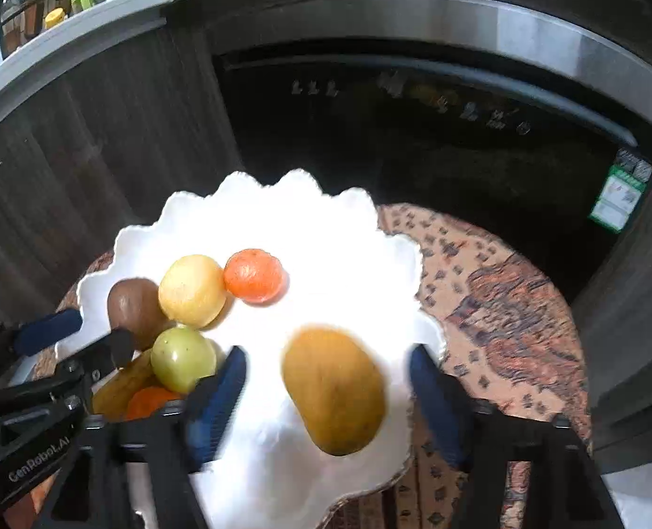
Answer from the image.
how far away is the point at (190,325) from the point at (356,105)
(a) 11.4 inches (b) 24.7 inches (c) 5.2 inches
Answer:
(a) 11.4 inches
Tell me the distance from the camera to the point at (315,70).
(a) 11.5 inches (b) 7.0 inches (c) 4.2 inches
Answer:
(a) 11.5 inches
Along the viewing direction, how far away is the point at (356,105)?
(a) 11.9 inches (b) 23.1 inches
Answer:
(a) 11.9 inches
